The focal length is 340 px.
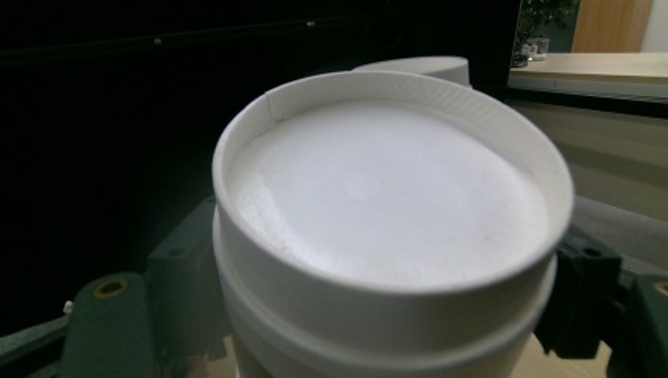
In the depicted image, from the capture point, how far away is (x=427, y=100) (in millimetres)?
97

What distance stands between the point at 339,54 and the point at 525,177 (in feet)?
4.48

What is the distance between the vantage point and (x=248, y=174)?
0.08m

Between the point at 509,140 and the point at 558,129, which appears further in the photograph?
the point at 558,129

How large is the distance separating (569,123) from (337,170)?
5.375 feet

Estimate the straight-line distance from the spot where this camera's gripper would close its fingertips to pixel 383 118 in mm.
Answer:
32

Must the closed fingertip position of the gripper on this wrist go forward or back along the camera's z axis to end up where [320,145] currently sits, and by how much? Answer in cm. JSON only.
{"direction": "back", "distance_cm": 2.5}

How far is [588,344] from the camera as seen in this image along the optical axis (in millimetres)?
76

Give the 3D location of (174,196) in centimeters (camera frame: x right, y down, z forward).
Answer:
(-56.2, 2.7, 120.6)

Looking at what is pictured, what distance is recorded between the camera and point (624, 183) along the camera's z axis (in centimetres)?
126.5

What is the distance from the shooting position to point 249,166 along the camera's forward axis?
80 millimetres

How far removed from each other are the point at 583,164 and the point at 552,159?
63.63 inches

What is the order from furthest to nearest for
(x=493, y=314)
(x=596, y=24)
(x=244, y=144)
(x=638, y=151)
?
(x=596, y=24)
(x=638, y=151)
(x=244, y=144)
(x=493, y=314)

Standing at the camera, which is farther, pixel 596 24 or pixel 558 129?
pixel 596 24

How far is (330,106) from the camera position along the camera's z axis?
98 millimetres

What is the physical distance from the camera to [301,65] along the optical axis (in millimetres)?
1273

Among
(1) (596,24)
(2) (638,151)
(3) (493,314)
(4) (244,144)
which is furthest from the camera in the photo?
(1) (596,24)

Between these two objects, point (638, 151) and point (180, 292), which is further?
point (638, 151)

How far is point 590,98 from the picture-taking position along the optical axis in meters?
0.95

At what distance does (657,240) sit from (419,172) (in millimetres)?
1961

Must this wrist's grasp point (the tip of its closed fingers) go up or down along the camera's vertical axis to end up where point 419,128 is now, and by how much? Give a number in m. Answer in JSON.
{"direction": "up", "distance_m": 0.023}

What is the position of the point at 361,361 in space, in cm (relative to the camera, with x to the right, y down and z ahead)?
(0.5, 2.9, 5.6)

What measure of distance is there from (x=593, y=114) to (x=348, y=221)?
5.280 ft

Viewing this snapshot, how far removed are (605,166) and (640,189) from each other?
13.4cm

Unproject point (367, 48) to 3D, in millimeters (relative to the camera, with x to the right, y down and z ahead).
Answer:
(141, -577, 1403)

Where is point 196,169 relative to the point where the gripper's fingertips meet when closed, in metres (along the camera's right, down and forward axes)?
(-0.494, -0.074, 1.096)

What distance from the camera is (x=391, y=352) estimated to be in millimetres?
56
